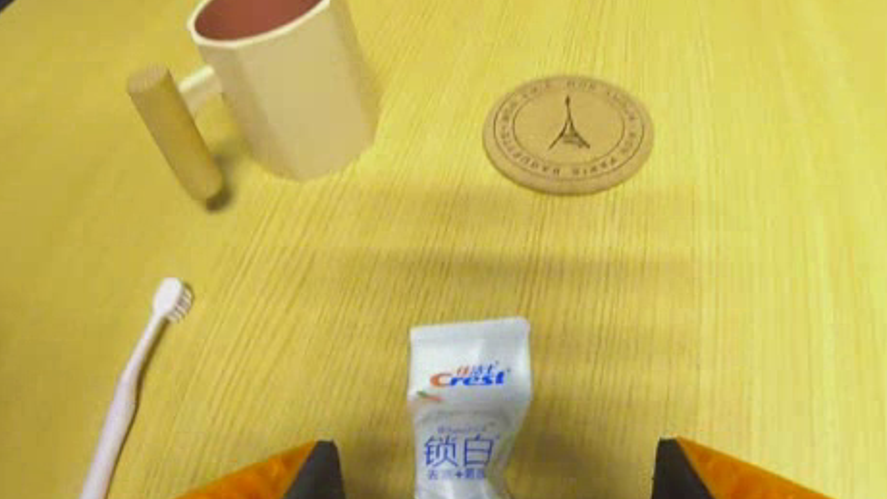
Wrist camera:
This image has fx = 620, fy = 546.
Question: Planning a pinch grasp on the round coaster: how wide is it? Reply in plain English.
Answer: About 8.7 cm.

Question: quick check: the round coaster or the white toothbrush closer to cam? Reply in plain English.
Answer: The white toothbrush is the nearer one.

